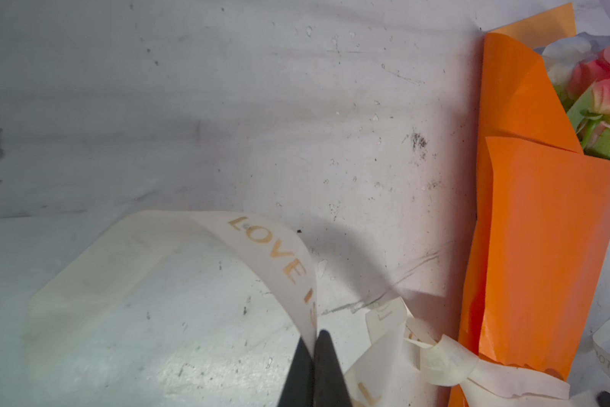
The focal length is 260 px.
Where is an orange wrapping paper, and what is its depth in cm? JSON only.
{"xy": [548, 192], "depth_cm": 21.5}
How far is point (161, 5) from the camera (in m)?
0.129
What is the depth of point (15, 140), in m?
0.106
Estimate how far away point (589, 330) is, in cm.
37.2
